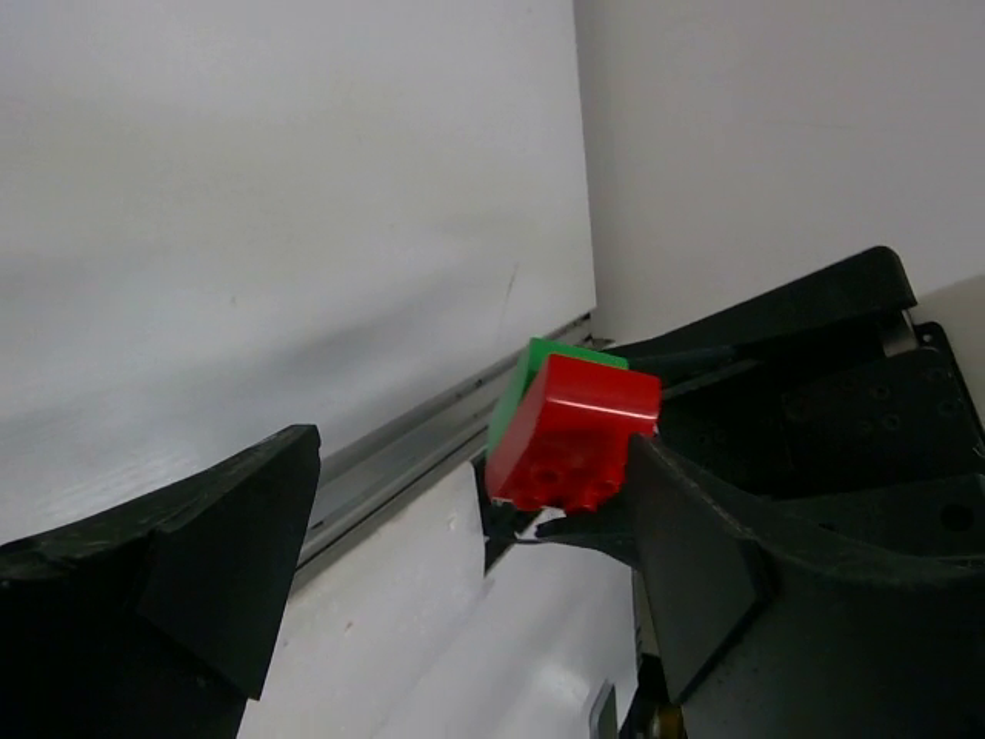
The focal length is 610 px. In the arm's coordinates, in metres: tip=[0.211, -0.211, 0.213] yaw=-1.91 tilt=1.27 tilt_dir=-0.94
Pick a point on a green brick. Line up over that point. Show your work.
Green brick: pixel (579, 353)
Spot straight below the gripper: (51, 419)
Error right in the image ≈ 0.040 m
Error up in the image ≈ 0.025 m
Image right, in the arm's axes = (cos(yaw), sin(yaw)) = (cos(-1.91), sin(-1.91)) = (-0.333, -0.943)
Image up, in the arm's axes = (-sin(yaw), cos(yaw)) = (0.943, -0.333)
Move = error right · image right + error up · image up = 0.040 · (-0.333, -0.943) + 0.025 · (0.943, -0.333) = (0.010, -0.046) m
New position = tip + move = (0.211, -0.211) + (0.010, -0.046) = (0.221, -0.257) m
Distance to move = √(0.010² + (-0.046)²) = 0.047 m
Lined up before moving (within 0.02 m)? 0.047 ≥ 0.02, so no
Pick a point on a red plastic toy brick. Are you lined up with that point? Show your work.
Red plastic toy brick: pixel (559, 458)
Spot straight below the gripper: (51, 419)
Error right in the image ≈ 0.026 m
Error up in the image ≈ -0.005 m
Image right, in the arm's axes = (cos(yaw), sin(yaw)) = (cos(-1.91), sin(-1.91)) = (-0.333, -0.943)
Image up, in the arm's axes = (-sin(yaw), cos(yaw)) = (0.943, -0.333)
Move = error right · image right + error up · image up = 0.026 · (-0.333, -0.943) + (-0.005) · (0.943, -0.333) = (-0.013, -0.023) m
New position = tip + move = (0.211, -0.211) + (-0.013, -0.023) = (0.198, -0.234) m
Distance to move = √((-0.013)² + (-0.023)²) = 0.026 m
Lined up (within 0.02 m)? 0.026 ≥ 0.02, so no
